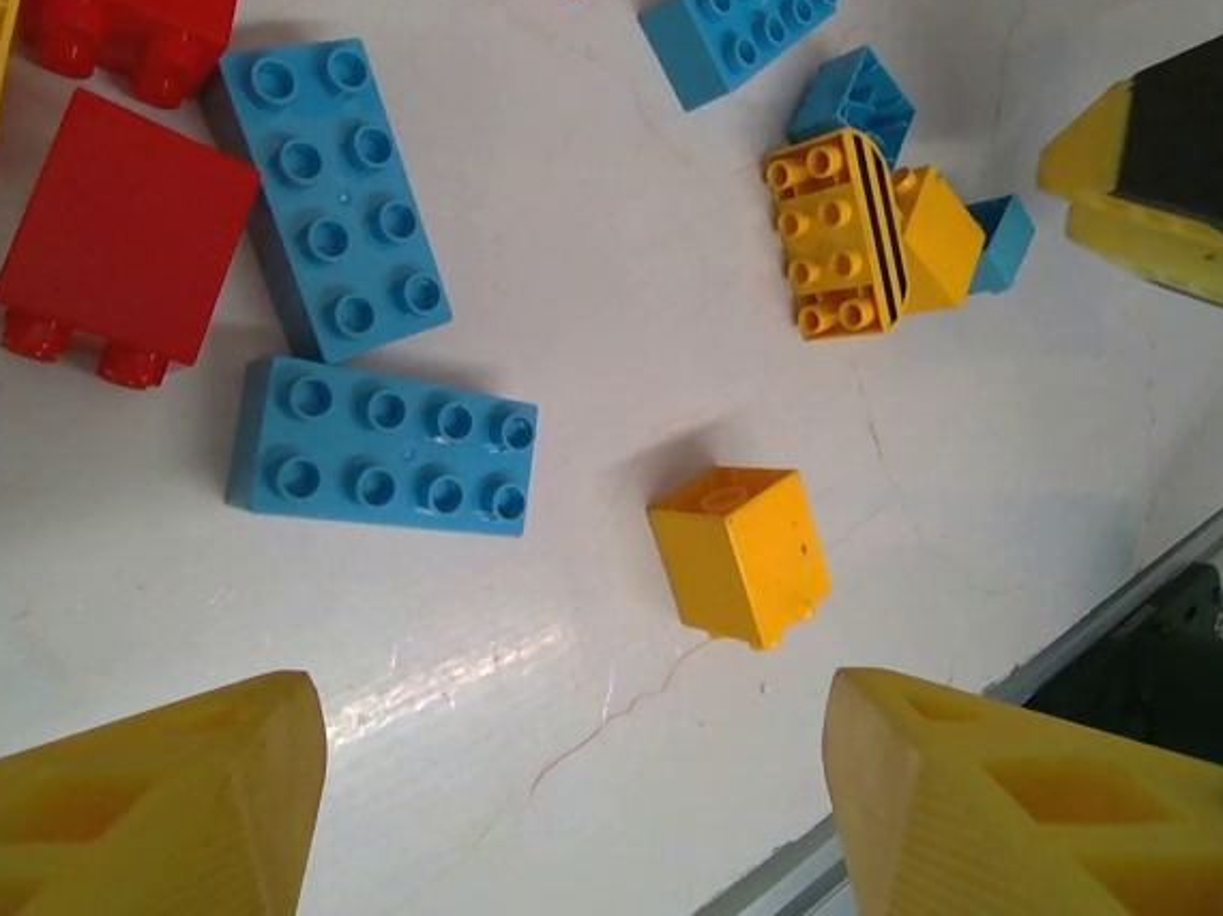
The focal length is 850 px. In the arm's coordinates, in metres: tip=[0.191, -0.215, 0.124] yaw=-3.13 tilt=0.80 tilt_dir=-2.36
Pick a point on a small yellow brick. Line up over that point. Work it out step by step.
Small yellow brick: at (743, 556)
Where the gripper would land: (272, 595)
Gap right in the picture ≈ 0.112 m
Gap up in the picture ≈ 0.003 m
Picture right, in the arm's axes = (cos(yaw), sin(yaw)) = (cos(-3.13), sin(-3.13)) = (-1.000, -0.012)
Picture up, in the arm's axes = (-sin(yaw), cos(yaw)) = (0.012, -1.000)
Move = gap right × picture right + gap up × picture up = 0.112 × (-1.000, -0.012) + 0.003 × (0.012, -1.000) = (-0.112, -0.004) m
New position = tip + move = (0.191, -0.215) + (-0.112, -0.004) = (0.079, -0.219) m
Distance to move = √((-0.112)² + (-0.004)²) = 0.112 m
Lined up already (within 0.02 m)? 0.112 ≥ 0.02, so no
